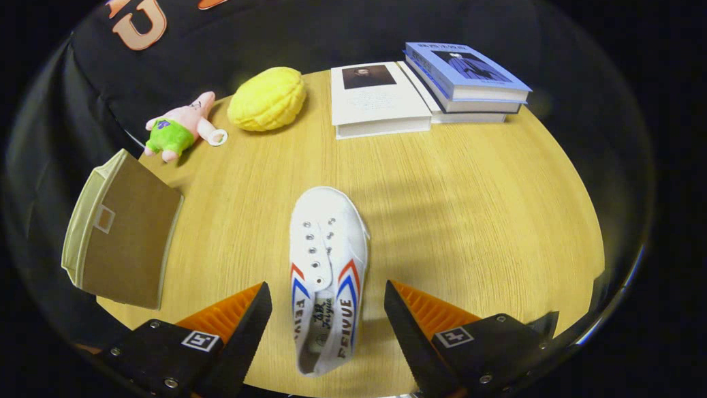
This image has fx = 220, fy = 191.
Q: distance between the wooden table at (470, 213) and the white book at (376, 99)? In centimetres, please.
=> 27.3 cm.
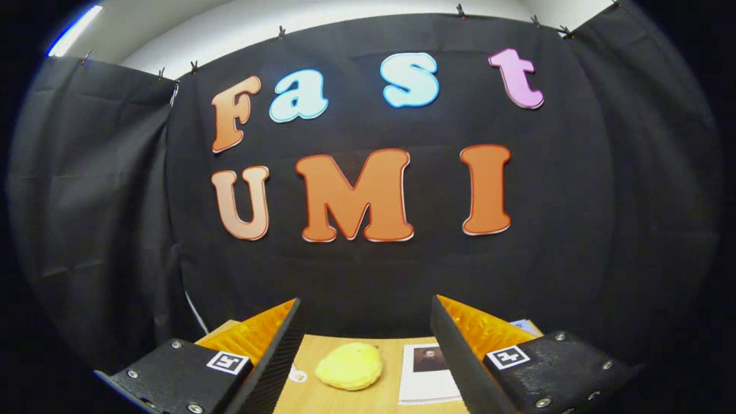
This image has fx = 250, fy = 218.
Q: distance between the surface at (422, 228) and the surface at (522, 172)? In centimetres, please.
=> 39.0 cm.
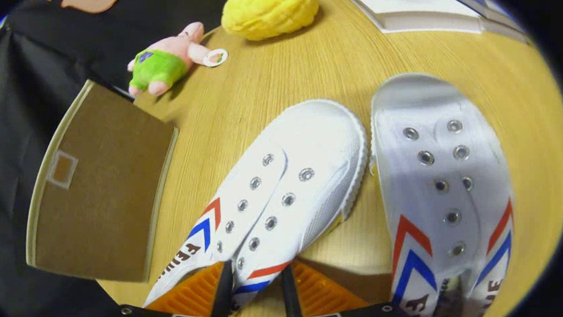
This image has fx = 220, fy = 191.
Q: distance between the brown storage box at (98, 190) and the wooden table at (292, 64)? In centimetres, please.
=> 29.2 cm.
